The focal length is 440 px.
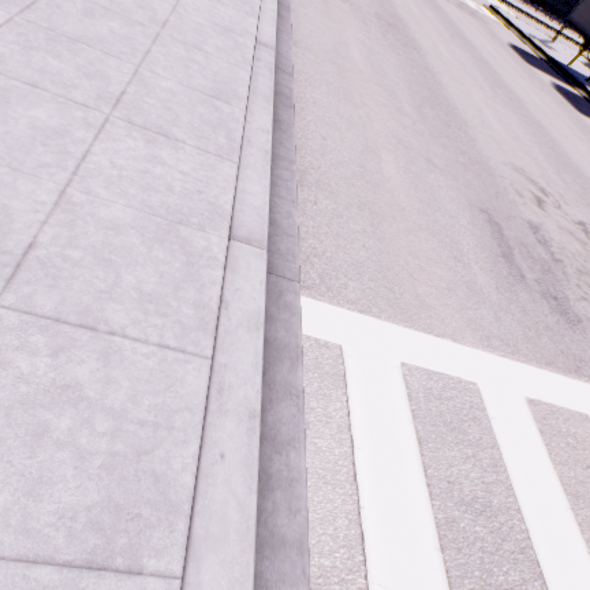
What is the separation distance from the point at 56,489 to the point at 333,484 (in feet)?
5.42

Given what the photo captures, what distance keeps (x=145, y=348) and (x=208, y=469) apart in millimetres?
830

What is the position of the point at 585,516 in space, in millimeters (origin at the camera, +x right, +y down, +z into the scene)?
(2339, 1809, 3472)

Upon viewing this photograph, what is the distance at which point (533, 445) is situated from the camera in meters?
3.81

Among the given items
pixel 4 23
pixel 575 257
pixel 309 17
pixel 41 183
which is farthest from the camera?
pixel 309 17

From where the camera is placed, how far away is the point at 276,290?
3.73m

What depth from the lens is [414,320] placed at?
439cm

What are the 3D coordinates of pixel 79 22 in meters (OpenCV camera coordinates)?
(-2.45, -3.04, 5.24)

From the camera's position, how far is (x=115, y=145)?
387 cm

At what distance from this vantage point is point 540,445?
12.6ft

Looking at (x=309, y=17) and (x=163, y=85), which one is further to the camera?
(x=309, y=17)

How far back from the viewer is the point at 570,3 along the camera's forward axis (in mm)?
22513

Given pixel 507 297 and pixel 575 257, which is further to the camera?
pixel 575 257

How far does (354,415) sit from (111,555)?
1.94 meters

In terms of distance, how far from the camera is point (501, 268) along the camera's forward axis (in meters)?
6.03

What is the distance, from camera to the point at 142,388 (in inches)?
93.0

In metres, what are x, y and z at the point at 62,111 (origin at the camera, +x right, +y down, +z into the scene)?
(-2.03, -1.56, 3.90)

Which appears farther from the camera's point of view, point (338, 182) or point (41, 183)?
point (338, 182)

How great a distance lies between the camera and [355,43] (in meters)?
11.2

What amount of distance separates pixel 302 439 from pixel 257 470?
0.57m

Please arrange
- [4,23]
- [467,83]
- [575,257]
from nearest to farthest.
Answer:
[4,23] < [575,257] < [467,83]

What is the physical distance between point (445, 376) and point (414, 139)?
17.7ft

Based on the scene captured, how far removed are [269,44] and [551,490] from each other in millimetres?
7211
